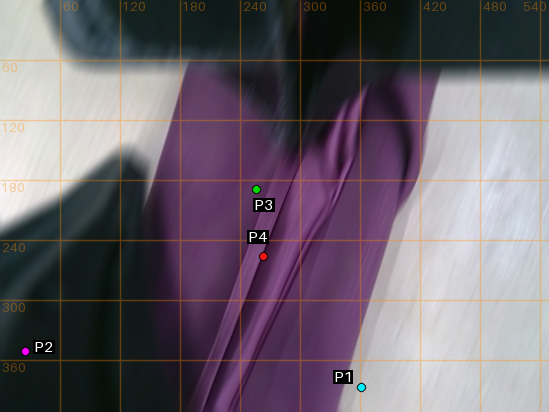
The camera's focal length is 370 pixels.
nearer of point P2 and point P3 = point P2
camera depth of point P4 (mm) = 144
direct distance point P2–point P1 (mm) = 114
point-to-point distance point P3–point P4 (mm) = 27
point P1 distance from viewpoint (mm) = 136
